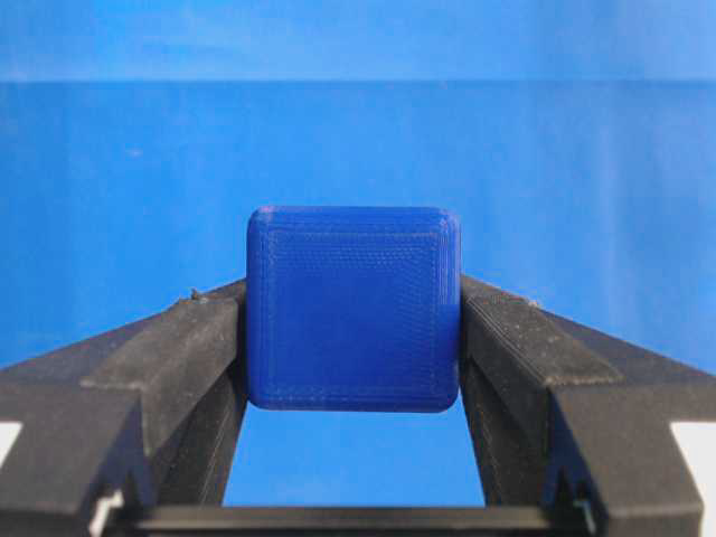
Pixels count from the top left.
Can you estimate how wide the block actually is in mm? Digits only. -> 41
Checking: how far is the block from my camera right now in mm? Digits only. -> 136
